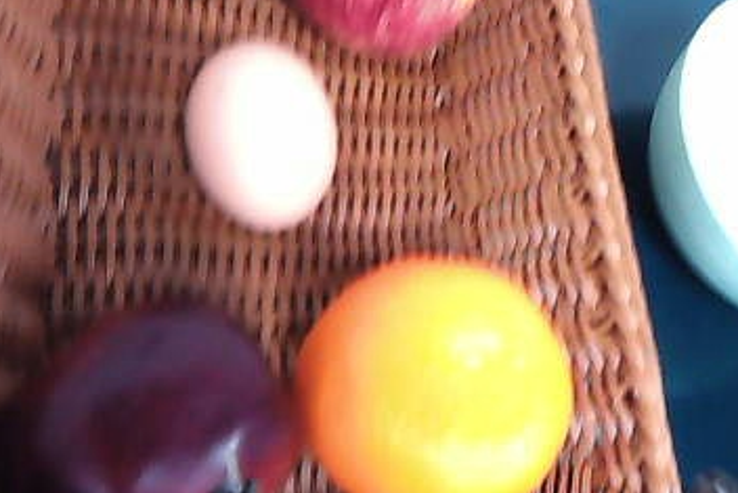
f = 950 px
### In a left-to-right scan of the image, is the egg at [258, 108] met after or before the midpoint?
Before

### Measuring x from the photo's centre, increasing to the left, is the dark red apple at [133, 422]'s horizontal error negative or positive?
Positive

### Starting at the egg at [258, 108] in the picture, which direction, left or right, leads horizontally to the dark red apple?
Left

### For a grab at the centre of this view, which way would the grab be too far relative to the basket at [49, 208], left or right?
Right

### Which way does the basket at [49, 208] travel if it's shoved inward, toward the photo's middle, left or right?
Right

